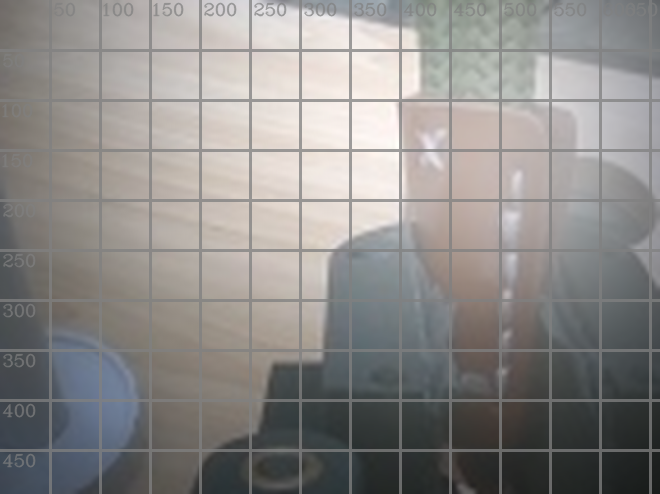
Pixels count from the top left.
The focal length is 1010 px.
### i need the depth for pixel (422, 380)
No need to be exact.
roughly 76mm

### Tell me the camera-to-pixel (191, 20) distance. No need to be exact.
roughly 429mm

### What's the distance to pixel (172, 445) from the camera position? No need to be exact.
roughly 282mm

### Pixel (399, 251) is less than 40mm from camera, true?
nope

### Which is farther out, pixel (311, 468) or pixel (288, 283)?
pixel (288, 283)

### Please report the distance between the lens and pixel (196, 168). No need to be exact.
roughly 364mm

